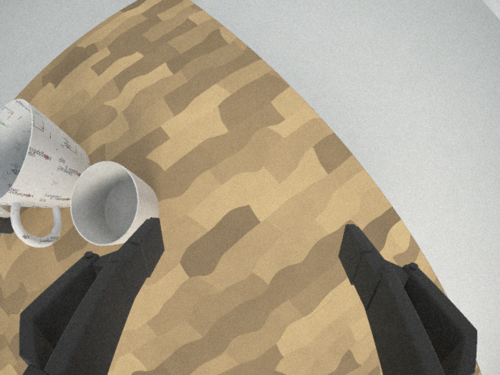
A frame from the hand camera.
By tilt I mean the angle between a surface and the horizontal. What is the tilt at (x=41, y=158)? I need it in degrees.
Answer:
87
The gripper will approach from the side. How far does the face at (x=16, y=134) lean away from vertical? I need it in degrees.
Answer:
4
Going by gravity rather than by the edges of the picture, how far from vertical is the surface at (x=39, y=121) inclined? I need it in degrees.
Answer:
2
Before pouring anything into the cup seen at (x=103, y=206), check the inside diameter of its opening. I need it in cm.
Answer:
7.0
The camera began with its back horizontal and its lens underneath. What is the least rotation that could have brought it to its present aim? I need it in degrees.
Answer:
11
